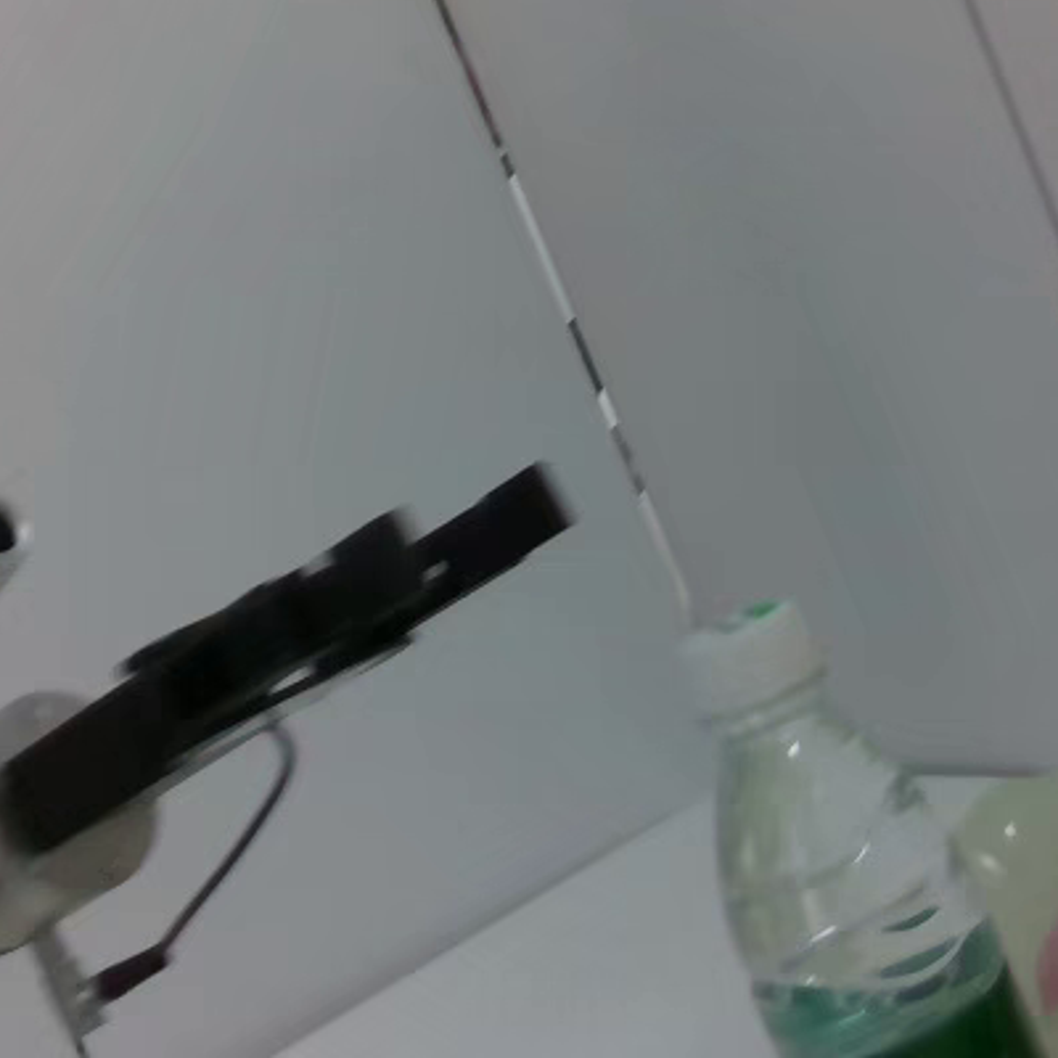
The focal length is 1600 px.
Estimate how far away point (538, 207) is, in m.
0.971
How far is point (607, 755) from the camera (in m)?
0.957
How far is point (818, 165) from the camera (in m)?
0.751
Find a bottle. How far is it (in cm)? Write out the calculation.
Location: (866, 937)
Edge pixels: (724, 896), (932, 818)
Size in the image = √((932 - 724)² + (896 - 818)²) = 222 px
Real size ≈ 5.4 cm
Distance = focal length × real size / size in the image = 1600 × 5.4 / 222 = 38.9 cm
